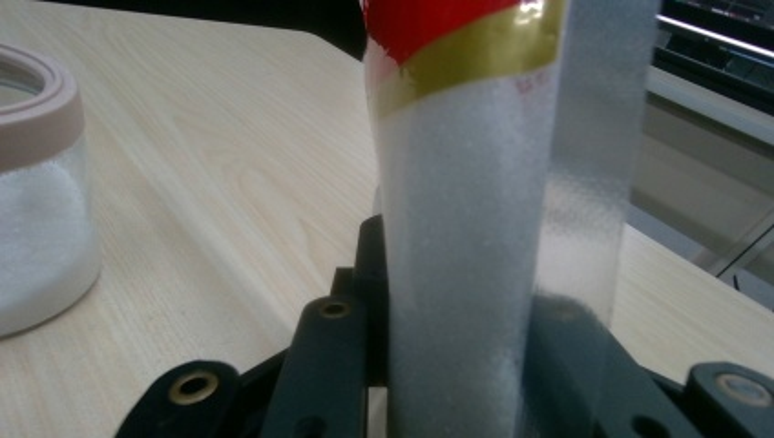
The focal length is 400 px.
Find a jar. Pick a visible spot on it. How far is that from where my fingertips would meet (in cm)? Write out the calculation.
Where the fingertips would meet: at (417, 242), depth ≈ 11.2 cm
Jar: at (37, 192), depth ≈ 13.3 cm
Forward = object depth - fingertip depth = 13.3 - 11.2 = 2.1 cm
Right of the fingertips ≈ -12.7 cm
Down from the fingertips ≈ -1.5 cm
Distance = √(forward² + right² + down²) = √(2.1² + (-12.7)² + (-1.5)²) = 13.0 cm
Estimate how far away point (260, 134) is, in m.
0.349
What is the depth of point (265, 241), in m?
0.244
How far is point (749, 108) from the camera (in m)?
0.927
